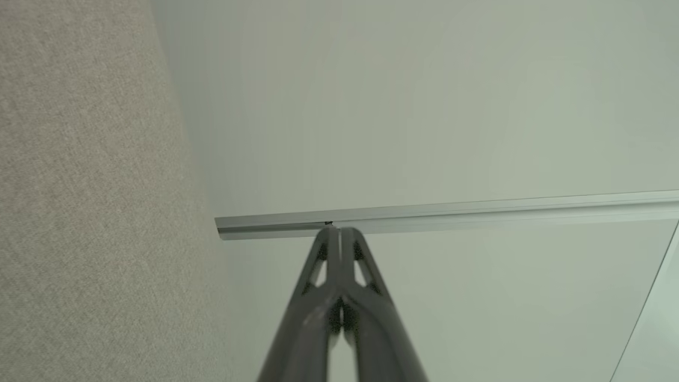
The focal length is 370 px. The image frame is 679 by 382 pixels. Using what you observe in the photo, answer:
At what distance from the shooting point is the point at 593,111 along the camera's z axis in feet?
1.700

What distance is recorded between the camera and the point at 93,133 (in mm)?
219

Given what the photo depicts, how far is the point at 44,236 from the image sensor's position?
17.9cm

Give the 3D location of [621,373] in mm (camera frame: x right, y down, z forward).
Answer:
(609, 396, 766)

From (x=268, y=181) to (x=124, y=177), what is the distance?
33.3cm

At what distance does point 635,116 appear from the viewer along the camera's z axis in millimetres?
519

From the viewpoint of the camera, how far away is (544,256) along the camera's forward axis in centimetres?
62.4

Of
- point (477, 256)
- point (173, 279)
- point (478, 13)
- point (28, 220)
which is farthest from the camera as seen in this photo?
point (477, 256)

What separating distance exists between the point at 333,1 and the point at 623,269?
667 millimetres

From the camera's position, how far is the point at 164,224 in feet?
0.970

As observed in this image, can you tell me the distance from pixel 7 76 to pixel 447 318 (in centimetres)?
69.7

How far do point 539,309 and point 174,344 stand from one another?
2.103 ft

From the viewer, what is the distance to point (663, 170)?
55.8cm

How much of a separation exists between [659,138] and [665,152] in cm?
3.0

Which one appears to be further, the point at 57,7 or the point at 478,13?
the point at 478,13

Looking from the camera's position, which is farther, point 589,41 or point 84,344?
point 589,41

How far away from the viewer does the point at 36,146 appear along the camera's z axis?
0.177 meters

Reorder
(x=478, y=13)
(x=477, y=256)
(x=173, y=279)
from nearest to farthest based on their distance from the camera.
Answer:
(x=173, y=279)
(x=478, y=13)
(x=477, y=256)

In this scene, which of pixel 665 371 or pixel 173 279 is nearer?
pixel 173 279

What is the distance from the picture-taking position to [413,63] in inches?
19.77

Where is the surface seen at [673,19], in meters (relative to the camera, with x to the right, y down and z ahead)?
(0.439, -0.226, 0.451)

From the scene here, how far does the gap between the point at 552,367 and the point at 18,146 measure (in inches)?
36.26

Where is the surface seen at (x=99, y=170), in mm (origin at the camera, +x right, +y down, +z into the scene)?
(-145, -13, 222)
